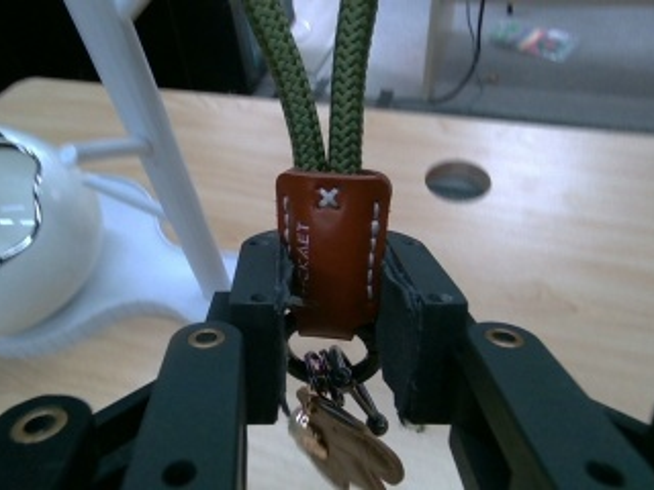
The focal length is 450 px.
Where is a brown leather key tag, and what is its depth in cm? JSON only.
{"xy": [332, 205], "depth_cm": 8.5}
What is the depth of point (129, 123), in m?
0.190
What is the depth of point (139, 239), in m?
0.331
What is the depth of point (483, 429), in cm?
7.0
